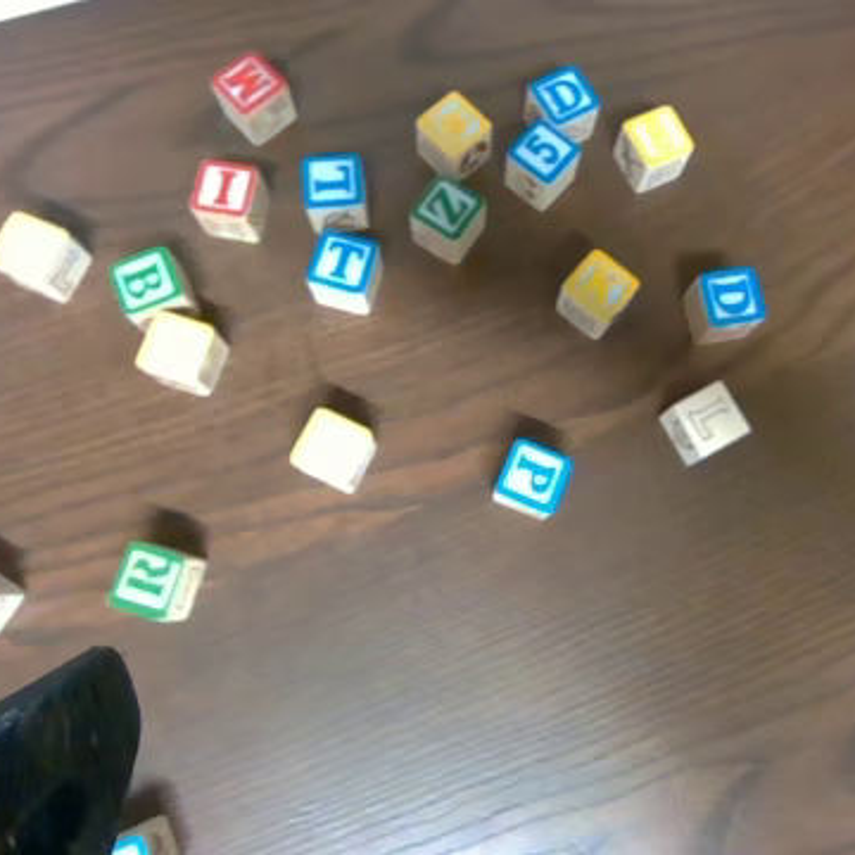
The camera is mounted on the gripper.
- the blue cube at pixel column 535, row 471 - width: 0.031 m.
